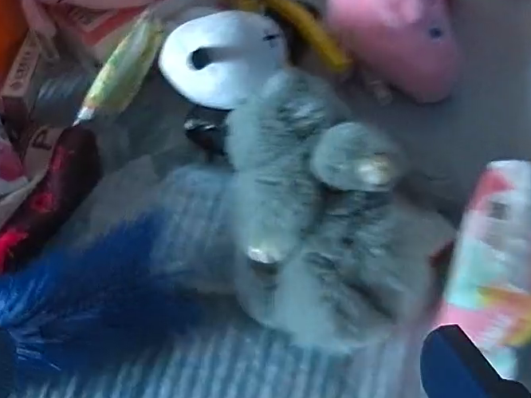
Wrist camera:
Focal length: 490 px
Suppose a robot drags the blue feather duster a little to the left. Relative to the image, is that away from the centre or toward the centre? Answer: away from the centre
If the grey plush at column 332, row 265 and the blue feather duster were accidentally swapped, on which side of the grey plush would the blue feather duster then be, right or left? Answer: right
